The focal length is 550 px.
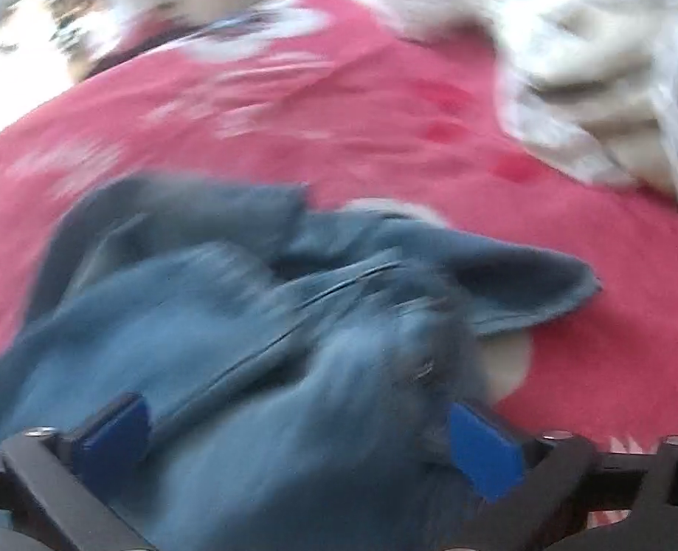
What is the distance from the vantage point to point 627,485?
0.276 ft

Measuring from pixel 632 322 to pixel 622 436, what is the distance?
8.3 centimetres

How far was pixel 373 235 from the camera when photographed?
368 millimetres

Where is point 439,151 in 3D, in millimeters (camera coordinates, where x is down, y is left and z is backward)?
(-103, -85, -445)

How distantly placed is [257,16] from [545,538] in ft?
2.252

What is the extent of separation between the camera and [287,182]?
42.9cm

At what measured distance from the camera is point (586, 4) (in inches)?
18.72

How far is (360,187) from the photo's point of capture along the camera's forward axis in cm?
42.3

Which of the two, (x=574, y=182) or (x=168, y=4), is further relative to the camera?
(x=168, y=4)

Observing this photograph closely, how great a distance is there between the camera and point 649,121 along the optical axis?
1.312 feet

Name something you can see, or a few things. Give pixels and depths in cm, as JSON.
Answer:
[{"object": "blanket", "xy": [76, 134], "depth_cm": 49.6}]

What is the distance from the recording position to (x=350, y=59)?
0.548m

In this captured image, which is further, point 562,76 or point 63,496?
point 562,76

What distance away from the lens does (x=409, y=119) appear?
0.478 m

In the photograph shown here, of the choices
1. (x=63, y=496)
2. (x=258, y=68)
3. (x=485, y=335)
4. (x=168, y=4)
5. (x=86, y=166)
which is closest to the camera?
(x=63, y=496)

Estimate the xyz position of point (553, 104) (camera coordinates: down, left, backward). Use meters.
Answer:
(-0.153, -0.196, -0.452)

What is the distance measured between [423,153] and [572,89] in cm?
15.5

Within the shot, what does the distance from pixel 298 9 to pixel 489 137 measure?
341mm
